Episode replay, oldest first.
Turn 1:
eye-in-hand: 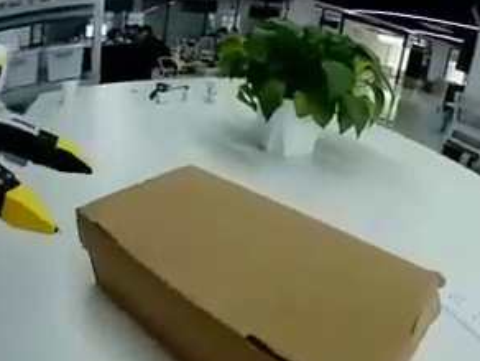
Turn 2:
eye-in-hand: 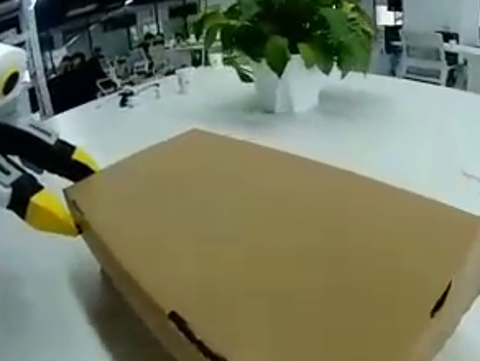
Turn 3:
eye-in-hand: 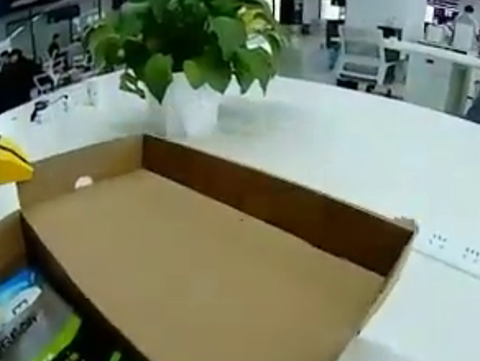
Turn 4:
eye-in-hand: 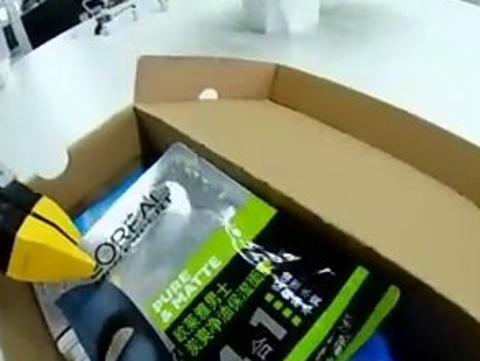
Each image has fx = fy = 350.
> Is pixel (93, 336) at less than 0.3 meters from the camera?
Yes
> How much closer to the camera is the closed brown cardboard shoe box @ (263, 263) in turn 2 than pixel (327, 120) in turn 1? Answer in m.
0.531 meters
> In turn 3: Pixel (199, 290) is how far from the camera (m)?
0.196 meters
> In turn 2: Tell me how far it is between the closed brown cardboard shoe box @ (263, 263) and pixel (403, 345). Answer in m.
0.066 meters
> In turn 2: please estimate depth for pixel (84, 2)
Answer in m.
5.714 meters
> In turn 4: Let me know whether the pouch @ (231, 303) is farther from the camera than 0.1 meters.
Yes
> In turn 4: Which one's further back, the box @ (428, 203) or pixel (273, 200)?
The box @ (428, 203)
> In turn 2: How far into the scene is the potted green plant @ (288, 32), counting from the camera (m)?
0.610 meters
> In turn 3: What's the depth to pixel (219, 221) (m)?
0.268 meters
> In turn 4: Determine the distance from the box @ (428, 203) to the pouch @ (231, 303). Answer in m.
0.134 meters
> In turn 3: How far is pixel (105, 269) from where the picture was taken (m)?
0.213 meters
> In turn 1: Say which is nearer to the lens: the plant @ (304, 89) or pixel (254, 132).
The plant @ (304, 89)
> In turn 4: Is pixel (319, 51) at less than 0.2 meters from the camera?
No
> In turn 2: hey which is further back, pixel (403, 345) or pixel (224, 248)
Pixel (224, 248)
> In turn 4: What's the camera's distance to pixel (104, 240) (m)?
0.178 meters
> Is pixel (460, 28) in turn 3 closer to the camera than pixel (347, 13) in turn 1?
Yes
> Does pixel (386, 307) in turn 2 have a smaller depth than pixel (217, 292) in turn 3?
Yes
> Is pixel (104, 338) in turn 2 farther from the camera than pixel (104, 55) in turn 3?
No
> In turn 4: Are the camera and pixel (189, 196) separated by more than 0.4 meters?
No
